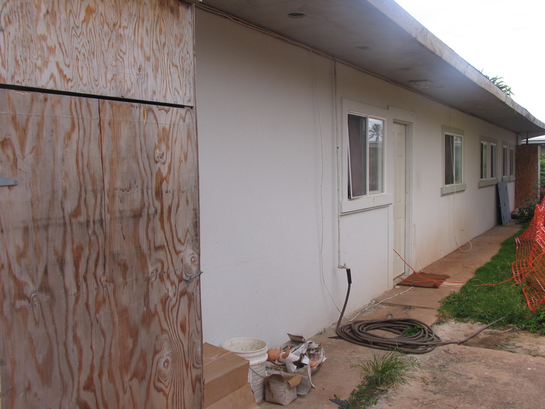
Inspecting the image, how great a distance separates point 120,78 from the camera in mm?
1950

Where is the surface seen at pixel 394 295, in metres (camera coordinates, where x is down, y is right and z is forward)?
(1.30, 1.74, 6.76)

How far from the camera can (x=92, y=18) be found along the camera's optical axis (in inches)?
73.0

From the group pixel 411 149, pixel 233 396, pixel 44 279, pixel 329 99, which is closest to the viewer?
pixel 44 279

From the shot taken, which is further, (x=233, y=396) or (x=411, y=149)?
(x=411, y=149)

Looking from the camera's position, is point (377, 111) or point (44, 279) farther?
point (377, 111)

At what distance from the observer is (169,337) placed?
7.09ft

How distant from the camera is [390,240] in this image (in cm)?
700

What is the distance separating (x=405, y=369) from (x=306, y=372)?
3.28ft

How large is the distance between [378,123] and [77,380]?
5.60 m

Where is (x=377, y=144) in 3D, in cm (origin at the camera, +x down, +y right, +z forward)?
(-83, 147, 660)

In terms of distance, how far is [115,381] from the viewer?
1962 mm

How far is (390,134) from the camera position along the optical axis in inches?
273

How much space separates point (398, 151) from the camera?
7637 mm

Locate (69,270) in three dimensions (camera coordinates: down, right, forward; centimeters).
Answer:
(25, -78, 181)

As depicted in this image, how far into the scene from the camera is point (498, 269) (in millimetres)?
7805

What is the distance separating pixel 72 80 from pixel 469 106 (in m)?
9.83

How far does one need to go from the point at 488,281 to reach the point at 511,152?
11.8 metres

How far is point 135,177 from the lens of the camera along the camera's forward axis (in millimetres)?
2016

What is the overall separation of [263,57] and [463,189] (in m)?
8.03

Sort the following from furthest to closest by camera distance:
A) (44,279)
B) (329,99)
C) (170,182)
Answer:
(329,99)
(170,182)
(44,279)

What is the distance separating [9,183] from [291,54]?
3.50m

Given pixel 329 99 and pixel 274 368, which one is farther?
pixel 329 99
